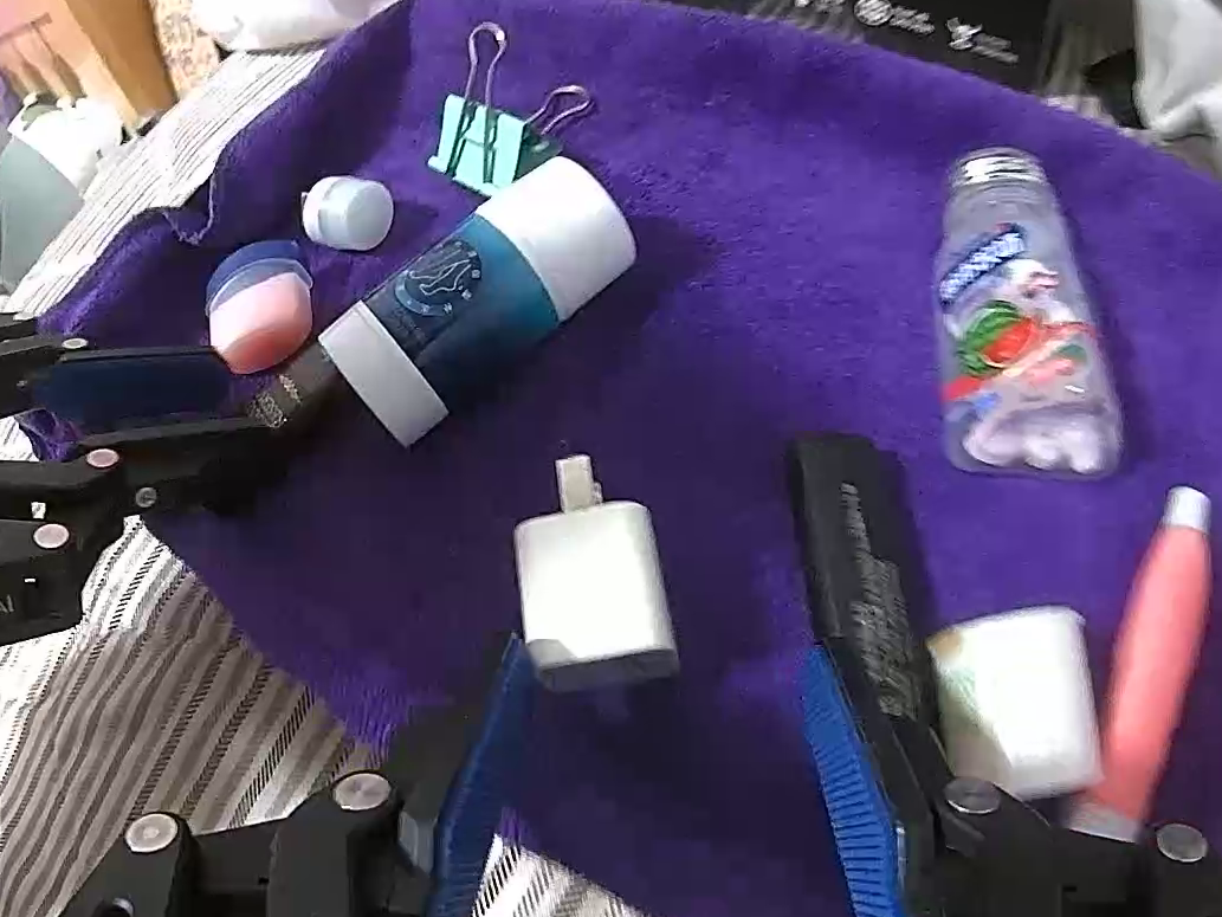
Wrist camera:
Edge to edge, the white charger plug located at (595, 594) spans 25 millimetres.
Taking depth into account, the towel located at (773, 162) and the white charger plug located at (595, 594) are 142 millimetres apart.
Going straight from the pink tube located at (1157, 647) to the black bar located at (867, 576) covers 63 millimetres.
